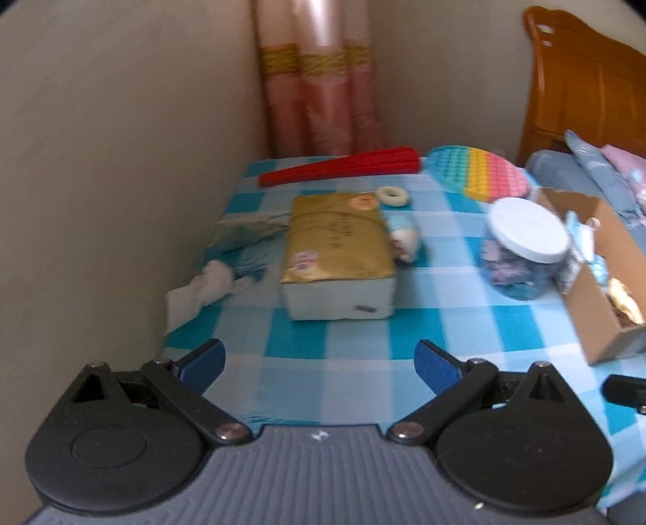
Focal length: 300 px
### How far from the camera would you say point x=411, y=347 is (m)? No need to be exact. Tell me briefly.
Measured from the camera, point x=411, y=347 is 0.26 meters away.

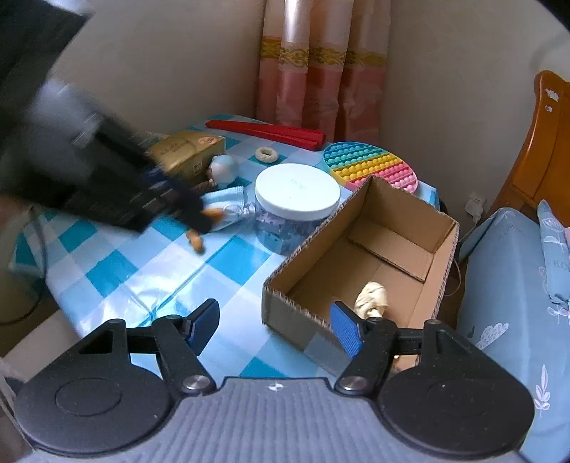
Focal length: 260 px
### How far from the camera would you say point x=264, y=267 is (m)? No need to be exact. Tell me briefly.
Measured from the camera, point x=264, y=267 is 0.30 meters away.

